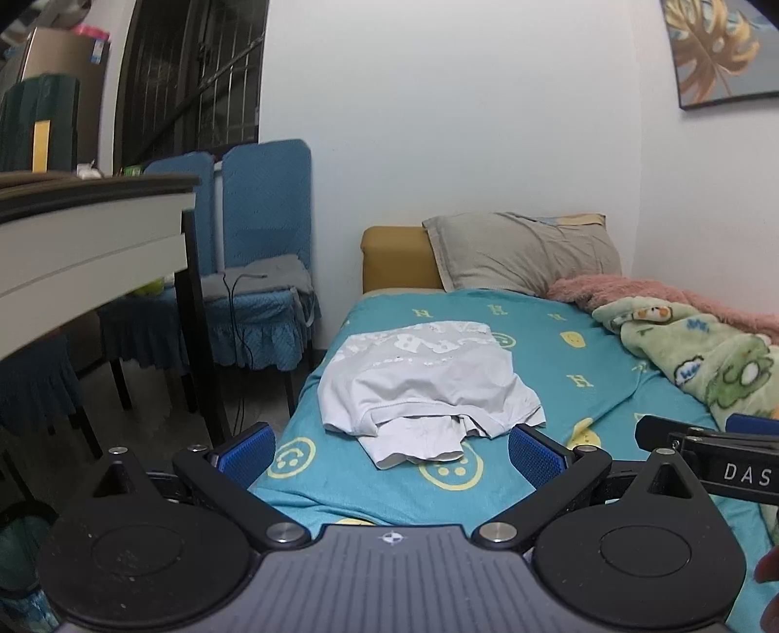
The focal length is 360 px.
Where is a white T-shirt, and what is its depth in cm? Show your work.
Pixel: (418, 385)
Edge pixels: (320, 411), (520, 377)
Size in pixels = sqrt((520 - 320)**2 + (411 - 377)**2) = 203 px
True size ~ 28.1 cm
Depth = focal length * true size / size in pixels = 360 * 28.1 / 203 = 49.8 cm
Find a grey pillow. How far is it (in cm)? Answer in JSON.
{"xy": [521, 253], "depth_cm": 104.8}
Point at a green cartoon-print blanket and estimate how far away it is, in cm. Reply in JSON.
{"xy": [701, 361], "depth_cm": 52.9}
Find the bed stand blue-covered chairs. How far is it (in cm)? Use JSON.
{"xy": [263, 219], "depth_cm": 122.4}
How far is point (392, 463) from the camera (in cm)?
39.0
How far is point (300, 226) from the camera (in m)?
1.246
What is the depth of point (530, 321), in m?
0.860
